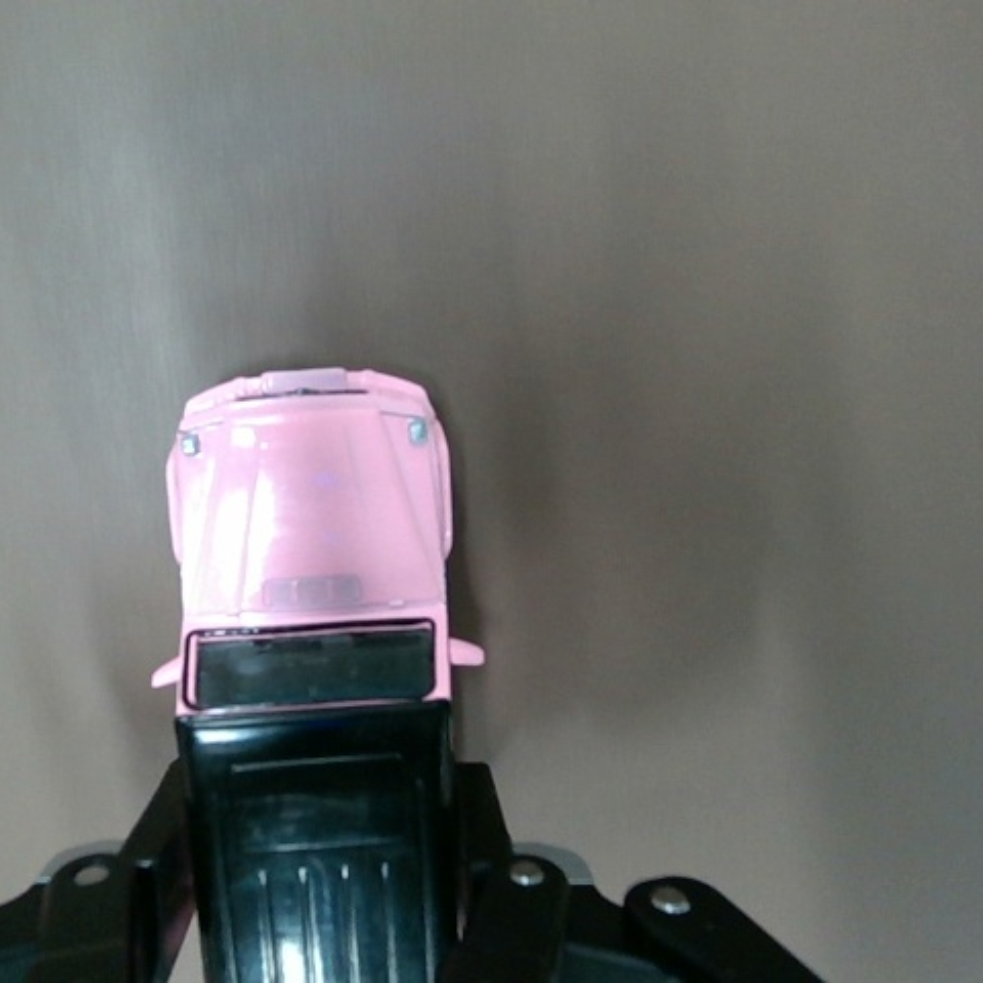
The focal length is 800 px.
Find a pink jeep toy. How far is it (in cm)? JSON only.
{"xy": [306, 476], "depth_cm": 13.9}
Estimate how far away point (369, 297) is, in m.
0.155
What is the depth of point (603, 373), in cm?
15.9
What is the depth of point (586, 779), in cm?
17.4
